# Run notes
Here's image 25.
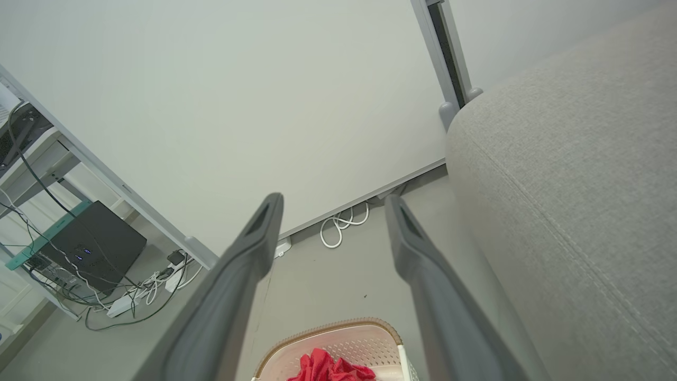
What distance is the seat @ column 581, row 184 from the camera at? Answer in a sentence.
The camera is 0.213m from the seat @ column 581, row 184.
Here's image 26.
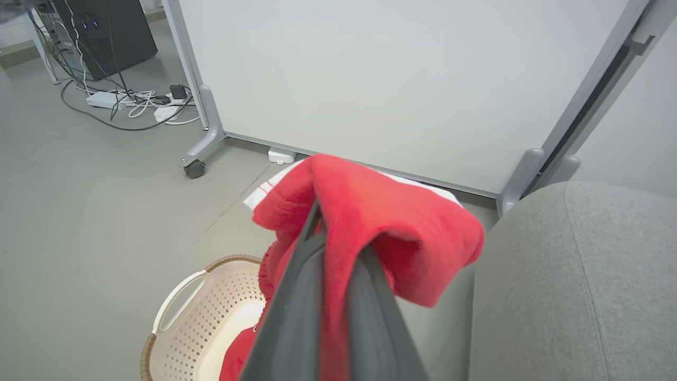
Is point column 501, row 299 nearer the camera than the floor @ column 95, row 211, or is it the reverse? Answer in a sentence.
Point column 501, row 299 is nearer.
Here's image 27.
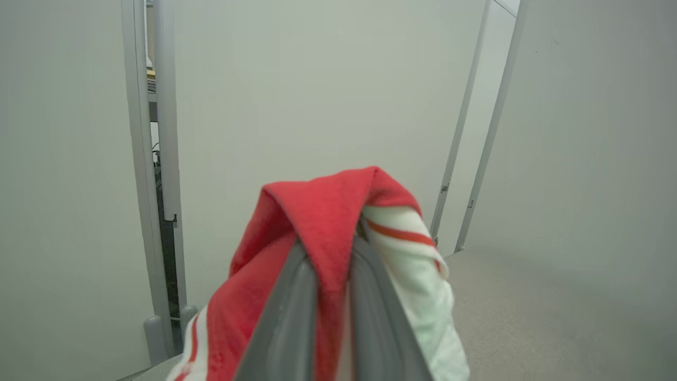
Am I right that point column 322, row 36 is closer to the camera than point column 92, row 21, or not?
No.
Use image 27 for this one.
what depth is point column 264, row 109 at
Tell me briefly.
Somewhere near 0.583m.
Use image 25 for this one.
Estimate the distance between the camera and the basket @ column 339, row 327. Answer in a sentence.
That's 0.454m.
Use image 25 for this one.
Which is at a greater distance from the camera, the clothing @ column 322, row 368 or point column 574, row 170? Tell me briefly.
Probably the clothing @ column 322, row 368.
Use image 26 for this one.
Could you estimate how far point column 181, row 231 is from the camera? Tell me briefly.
0.692m from the camera.
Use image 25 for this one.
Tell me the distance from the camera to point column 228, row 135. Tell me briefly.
About 0.720m.
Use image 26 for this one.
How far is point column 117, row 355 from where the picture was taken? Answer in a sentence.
Its depth is about 0.477m.
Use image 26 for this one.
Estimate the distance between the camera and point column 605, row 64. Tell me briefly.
0.451m.
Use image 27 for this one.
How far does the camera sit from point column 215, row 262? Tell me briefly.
Depth: 0.640m.
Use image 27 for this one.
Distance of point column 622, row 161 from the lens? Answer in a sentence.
It's 0.668m away.
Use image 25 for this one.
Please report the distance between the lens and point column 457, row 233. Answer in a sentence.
I'd estimate 0.655m.
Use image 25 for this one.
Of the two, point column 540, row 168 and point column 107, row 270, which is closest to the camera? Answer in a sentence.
Point column 540, row 168 is closest.
